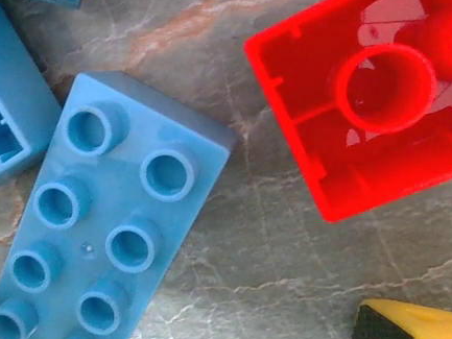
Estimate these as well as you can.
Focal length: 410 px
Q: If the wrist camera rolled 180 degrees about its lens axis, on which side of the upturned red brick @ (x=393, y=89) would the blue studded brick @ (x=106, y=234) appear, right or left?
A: right
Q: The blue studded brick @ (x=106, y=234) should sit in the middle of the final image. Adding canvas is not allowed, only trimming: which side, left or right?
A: right
